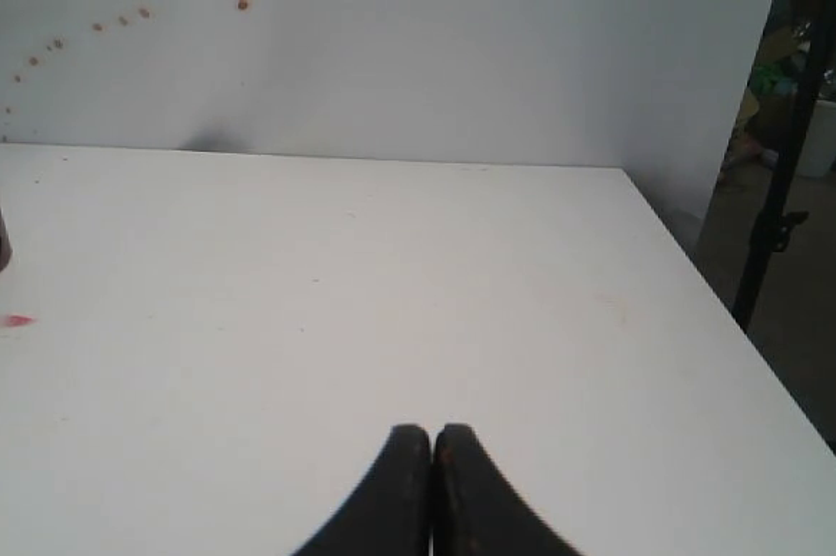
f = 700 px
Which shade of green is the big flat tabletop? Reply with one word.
White

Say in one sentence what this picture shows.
A dark gripper points out over a mostly bare white surface with a few small marks, with a pale panel behind it and a black pole standing to the right.

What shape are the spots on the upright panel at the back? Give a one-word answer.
Round

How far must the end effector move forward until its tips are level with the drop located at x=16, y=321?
31.0 centimeters

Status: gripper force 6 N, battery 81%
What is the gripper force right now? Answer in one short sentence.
The gripper force is 6 N.

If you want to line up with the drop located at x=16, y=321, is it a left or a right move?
left

